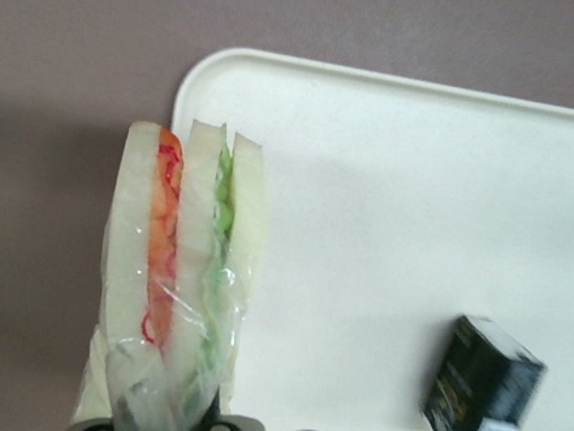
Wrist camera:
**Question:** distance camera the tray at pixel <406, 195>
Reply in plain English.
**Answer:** Seen from the camera, the tray at pixel <406, 195> lies at a depth of 29.9 cm.

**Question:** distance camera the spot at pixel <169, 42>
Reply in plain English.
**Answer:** Seen from the camera, the spot at pixel <169, 42> lies at a depth of 26.0 cm.

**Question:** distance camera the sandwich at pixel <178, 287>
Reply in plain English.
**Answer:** Seen from the camera, the sandwich at pixel <178, 287> lies at a depth of 13.8 cm.

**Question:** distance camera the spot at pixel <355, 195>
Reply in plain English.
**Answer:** Seen from the camera, the spot at pixel <355, 195> lies at a depth of 29.4 cm.

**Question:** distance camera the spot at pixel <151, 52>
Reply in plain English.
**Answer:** Seen from the camera, the spot at pixel <151, 52> lies at a depth of 26.0 cm.

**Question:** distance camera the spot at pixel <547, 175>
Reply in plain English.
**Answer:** Seen from the camera, the spot at pixel <547, 175> lies at a depth of 31.0 cm.

